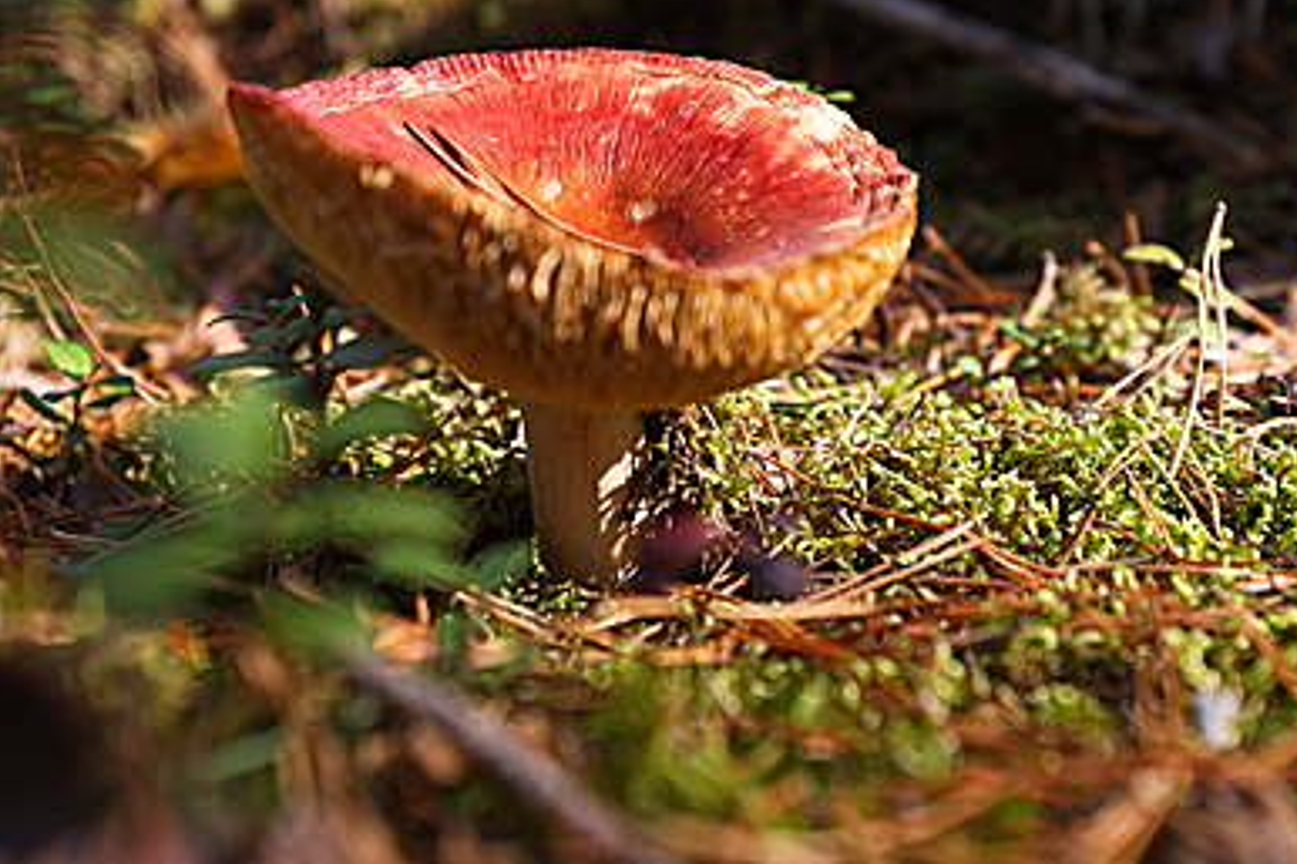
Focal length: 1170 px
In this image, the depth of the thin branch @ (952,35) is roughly 38.3 centimeters.
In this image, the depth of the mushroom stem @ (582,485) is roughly 18.3 centimeters.
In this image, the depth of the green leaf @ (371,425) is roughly 17.7 centimeters.
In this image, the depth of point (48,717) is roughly 12.3 centimeters.
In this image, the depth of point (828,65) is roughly 42.2 centimeters.
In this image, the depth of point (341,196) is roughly 14.1 centimeters.
